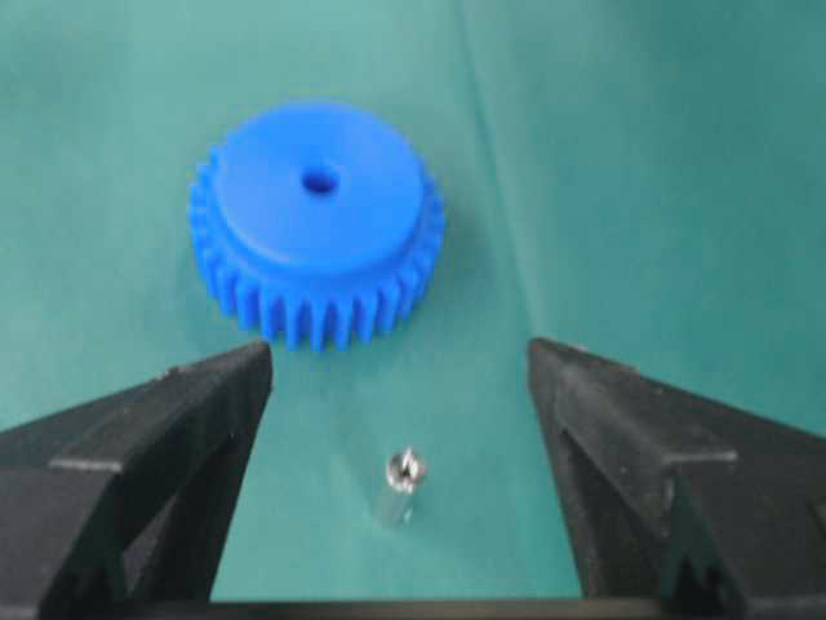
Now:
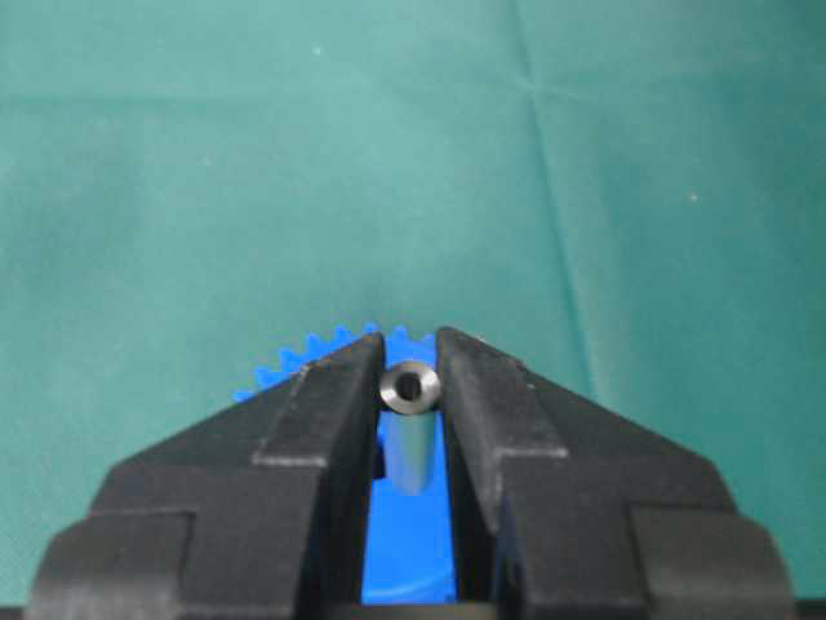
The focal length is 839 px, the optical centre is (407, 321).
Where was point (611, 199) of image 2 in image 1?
[518, 52]
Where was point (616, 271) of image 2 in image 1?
[520, 103]
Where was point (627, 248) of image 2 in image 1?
[530, 87]
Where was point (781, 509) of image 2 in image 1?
[644, 270]
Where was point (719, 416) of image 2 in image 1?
[599, 205]
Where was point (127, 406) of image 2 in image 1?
[122, 178]
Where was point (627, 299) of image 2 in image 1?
[529, 122]
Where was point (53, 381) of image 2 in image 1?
[62, 159]
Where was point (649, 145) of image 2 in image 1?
[551, 17]
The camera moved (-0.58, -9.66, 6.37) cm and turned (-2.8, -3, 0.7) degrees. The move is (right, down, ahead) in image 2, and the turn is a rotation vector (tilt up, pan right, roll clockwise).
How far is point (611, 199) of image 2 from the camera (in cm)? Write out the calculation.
Match in image 1: (518, 52)
Lens distortion: small
Corrected for the turn = (518, 52) rotated by (2.8, 3, -0.7) degrees = (562, 2)
Disparity in y = 2 - 199 = -197 px
Pixels from centre = 2 - 321 = -319 px
Depth = (focal length * move down - pixels from centre * move ahead) / disparity = (839 * (-9.66) - (-319) * 6.37) / (-197) = (-8104.74 - (-2032.03)) / (-197) = -6072.71 / (-197) = 30.8 cm
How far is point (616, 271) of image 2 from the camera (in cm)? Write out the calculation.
Match in image 1: (520, 103)
Lens distortion: small
Corrected for the turn = (520, 103) rotated by (2.8, 3, -0.7) degrees = (564, 55)
Disparity in y = 55 - 271 = -216 px
Pixels from centre = 55 - 321 = -266 px
Depth = (focal length * move down - pixels from centre * move ahead) / disparity = (839 * (-9.66) - (-266) * 6.37) / (-216) = (-8104.74 - (-1694.42)) / (-216) = -6410.32 / (-216) = 29.7 cm
